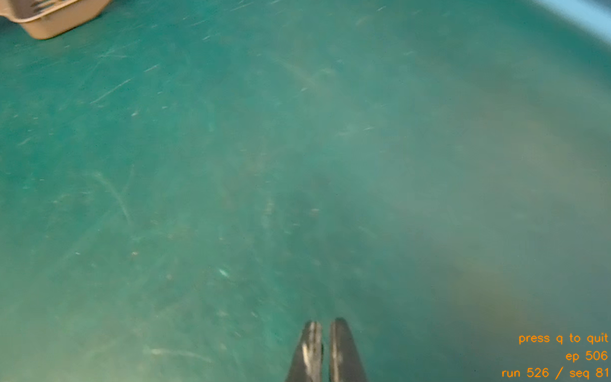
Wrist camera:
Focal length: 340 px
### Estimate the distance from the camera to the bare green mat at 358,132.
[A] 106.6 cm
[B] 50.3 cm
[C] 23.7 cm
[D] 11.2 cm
[C] 23.7 cm

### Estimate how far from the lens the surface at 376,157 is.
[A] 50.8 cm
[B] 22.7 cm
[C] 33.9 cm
[B] 22.7 cm

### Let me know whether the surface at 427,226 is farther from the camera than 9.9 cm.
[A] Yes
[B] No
[A] Yes

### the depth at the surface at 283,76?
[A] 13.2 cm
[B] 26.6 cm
[B] 26.6 cm

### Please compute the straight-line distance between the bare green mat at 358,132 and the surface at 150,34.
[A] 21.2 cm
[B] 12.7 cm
[A] 21.2 cm

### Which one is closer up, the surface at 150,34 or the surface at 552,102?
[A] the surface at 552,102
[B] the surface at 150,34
[A] the surface at 552,102

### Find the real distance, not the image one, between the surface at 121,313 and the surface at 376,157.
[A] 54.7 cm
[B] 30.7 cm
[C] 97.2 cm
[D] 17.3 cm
[D] 17.3 cm

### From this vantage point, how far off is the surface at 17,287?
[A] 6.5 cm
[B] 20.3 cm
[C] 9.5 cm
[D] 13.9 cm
[B] 20.3 cm

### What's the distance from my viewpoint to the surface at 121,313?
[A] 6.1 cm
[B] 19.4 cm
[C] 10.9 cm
[B] 19.4 cm

